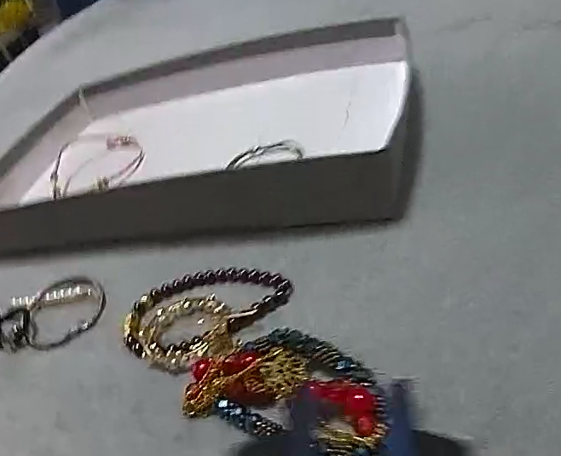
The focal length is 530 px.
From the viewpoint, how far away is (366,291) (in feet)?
0.666

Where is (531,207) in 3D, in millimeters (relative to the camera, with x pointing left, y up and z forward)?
(-110, 11, 213)

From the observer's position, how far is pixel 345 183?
224mm

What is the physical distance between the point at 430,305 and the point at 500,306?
26mm

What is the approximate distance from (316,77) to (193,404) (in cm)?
27.3

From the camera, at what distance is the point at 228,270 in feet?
0.767

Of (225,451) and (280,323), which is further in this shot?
(280,323)

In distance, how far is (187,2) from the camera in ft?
2.806

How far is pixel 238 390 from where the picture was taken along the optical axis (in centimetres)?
17.6

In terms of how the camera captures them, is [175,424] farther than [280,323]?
No

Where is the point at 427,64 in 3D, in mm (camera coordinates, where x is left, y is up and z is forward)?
(-106, 124, 367)

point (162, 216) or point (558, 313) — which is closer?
point (558, 313)

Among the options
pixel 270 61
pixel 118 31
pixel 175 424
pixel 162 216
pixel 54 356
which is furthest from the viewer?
pixel 118 31

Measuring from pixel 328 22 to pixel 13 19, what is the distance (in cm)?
210.5

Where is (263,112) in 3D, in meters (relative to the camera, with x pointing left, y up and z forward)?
(0.013, 0.081, 0.360)

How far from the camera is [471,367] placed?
16.0 centimetres

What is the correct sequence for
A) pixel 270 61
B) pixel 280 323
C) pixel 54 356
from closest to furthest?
pixel 280 323 < pixel 54 356 < pixel 270 61

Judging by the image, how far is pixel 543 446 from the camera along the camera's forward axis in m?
0.129

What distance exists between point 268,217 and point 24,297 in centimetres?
15.2

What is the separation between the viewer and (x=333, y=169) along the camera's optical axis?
0.221m

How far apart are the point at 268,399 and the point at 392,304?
0.059 meters

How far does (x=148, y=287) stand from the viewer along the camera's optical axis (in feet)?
0.807

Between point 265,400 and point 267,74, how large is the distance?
0.288 m
